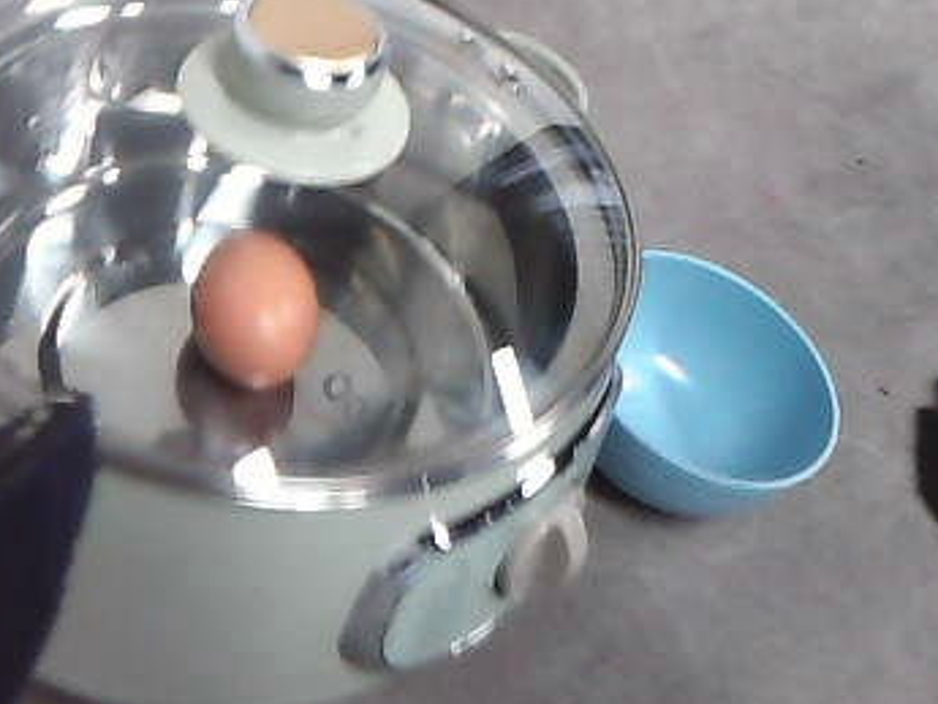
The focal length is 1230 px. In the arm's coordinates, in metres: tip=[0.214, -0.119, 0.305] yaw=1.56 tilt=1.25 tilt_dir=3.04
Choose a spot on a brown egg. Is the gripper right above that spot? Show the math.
Brown egg: pixel (254, 305)
Going straight down, the gripper lands: below the image
Offset right in the image: about -0.032 m
Offset up in the image: about 0.205 m
Image right, in the arm's axes = (cos(yaw), sin(yaw)) = (cos(1.56), sin(1.56)) = (0.011, 1.000)
Image up, in the arm's axes = (-sin(yaw), cos(yaw)) = (-1.000, 0.011)
Move = offset right * image right + offset up * image up = -0.032 * (0.011, 1.000) + 0.205 * (-1.000, 0.011) = (-0.205, -0.030) m
Goal = tip + move = (0.214, -0.119) + (-0.205, -0.030) = (0.009, -0.149) m
Length of the move = sqrt((-0.205)^2 + (-0.030)^2) = 0.207 m
Lined up (within 0.02 m)? 0.207 >= 0.02, so no
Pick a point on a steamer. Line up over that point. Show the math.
Steamer: pixel (207, 341)
Going straight down, the gripper lands: below the image
Offset right in the image: about -0.045 m
Offset up in the image: about 0.199 m
Image right, in the arm's axes = (cos(yaw), sin(yaw)) = (cos(1.56), sin(1.56)) = (0.011, 1.000)
Image up, in the arm's axes = (-sin(yaw), cos(yaw)) = (-1.000, 0.011)
Move = offset right * image right + offset up * image up = -0.045 * (0.011, 1.000) + 0.199 * (-1.000, 0.011) = (-0.199, -0.043) m
Goal = tip + move = (0.214, -0.119) + (-0.199, -0.043) = (0.015, -0.162) m
Length of the move = sqrt((-0.199)^2 + (-0.043)^2) = 0.204 m
Lined up before moving (within 0.02 m)? 0.204 >= 0.02, so no
